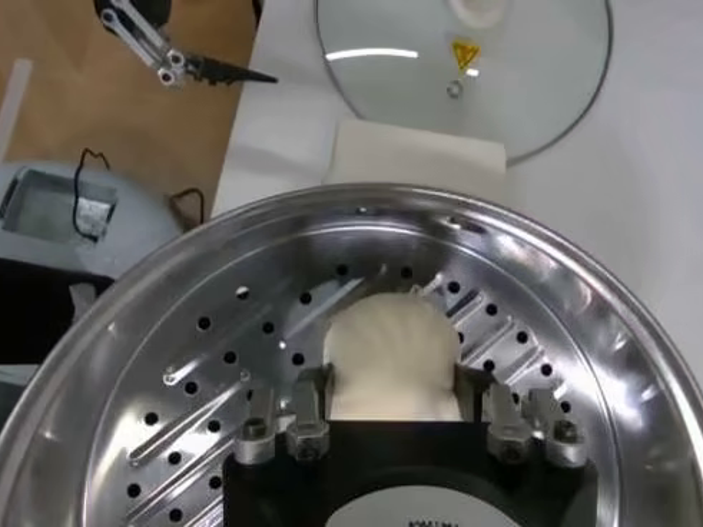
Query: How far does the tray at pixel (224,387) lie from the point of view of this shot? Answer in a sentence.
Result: It's roughly 24.5 cm from the lens.
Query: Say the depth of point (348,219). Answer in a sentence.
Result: It's 23.3 cm away.
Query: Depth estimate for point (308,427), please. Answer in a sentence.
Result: I'd say 14.9 cm.
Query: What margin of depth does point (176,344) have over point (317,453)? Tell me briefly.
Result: 9.9 cm farther.
